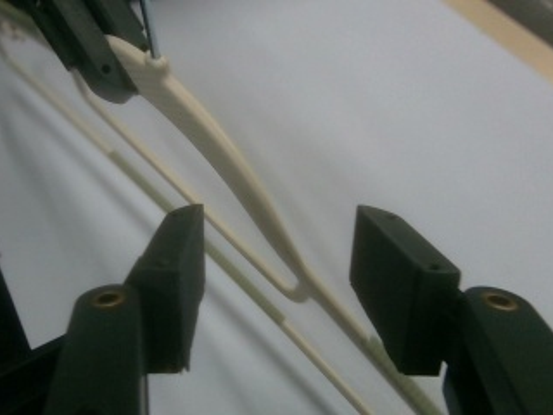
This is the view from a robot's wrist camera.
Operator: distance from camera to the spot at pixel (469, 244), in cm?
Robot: 28.3cm
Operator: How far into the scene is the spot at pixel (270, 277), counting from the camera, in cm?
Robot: 24.3cm
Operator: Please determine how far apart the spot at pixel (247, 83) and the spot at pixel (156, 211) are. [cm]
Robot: 14.4cm
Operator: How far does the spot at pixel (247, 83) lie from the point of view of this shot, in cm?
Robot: 32.5cm
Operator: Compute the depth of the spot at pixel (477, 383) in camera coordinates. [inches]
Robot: 2.6in
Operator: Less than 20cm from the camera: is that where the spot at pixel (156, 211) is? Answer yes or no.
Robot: no
